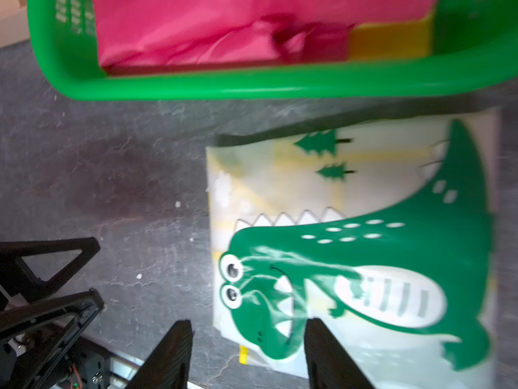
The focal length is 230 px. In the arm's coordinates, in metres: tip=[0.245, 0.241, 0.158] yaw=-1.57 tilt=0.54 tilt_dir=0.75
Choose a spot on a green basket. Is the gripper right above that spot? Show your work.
Green basket: at (481, 47)
Spot straight below the gripper: (296, 256)
Gap right in the picture ~ 0.094 m
Gap up in the picture ~ 0.120 m
Picture right, in the arm's axes = (cos(yaw), sin(yaw)) = (cos(-1.57), sin(-1.57)) = (0.001, -1.000)
Picture up, in the arm's axes = (-sin(yaw), cos(yaw)) = (1.000, 0.001)
Move = gap right * picture right + gap up * picture up = 0.094 * (0.001, -1.000) + 0.120 * (1.000, 0.001) = (0.120, -0.094) m
Target = tip + move = (0.245, 0.241) + (0.120, -0.094) = (0.365, 0.147) m
Distance to move = sqrt(0.120**2 + (-0.094)**2) = 0.152 m
Lined up (within 0.02 m)? 0.152 >= 0.02, so no
